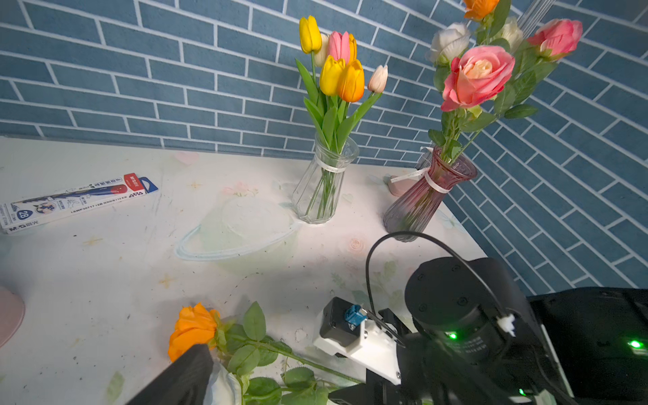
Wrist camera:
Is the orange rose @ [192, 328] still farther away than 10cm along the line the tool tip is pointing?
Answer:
Yep.
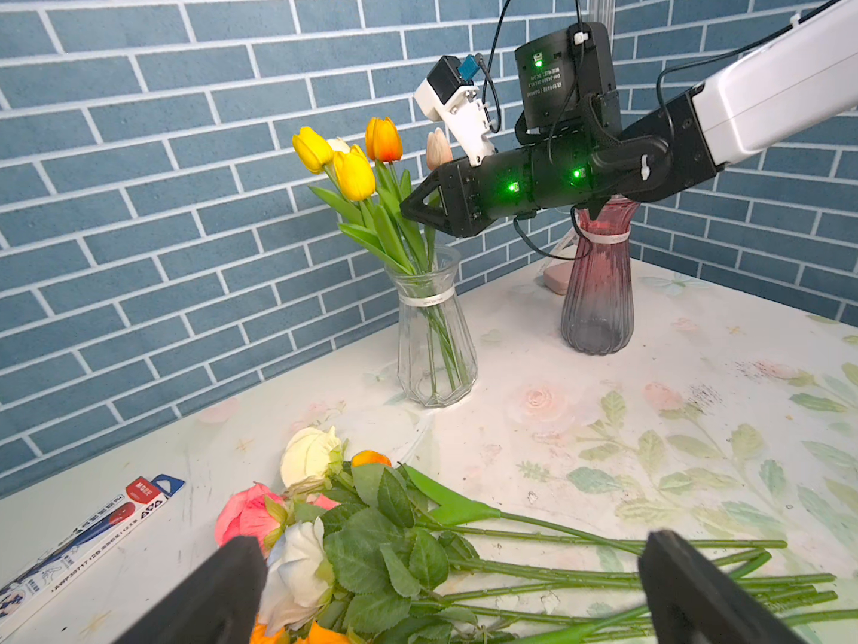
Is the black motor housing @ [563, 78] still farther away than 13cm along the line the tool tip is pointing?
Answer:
Yep.
